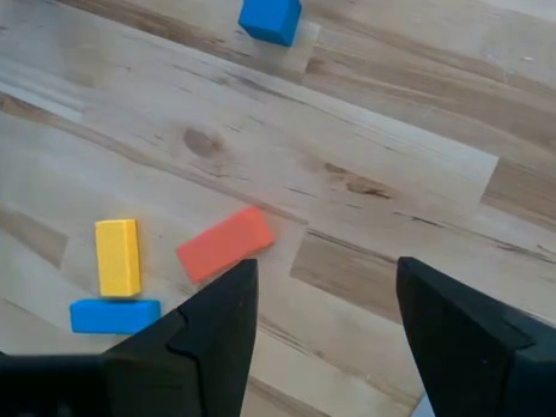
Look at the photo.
end effector approach offset of the yellow block seen at (115, 231) ... 18.1 cm.
delta to the small blue cube seen at (100, 315) (gripper frame) ... 16.8 cm to the left / 13.5 cm down / 16.5 cm forward.
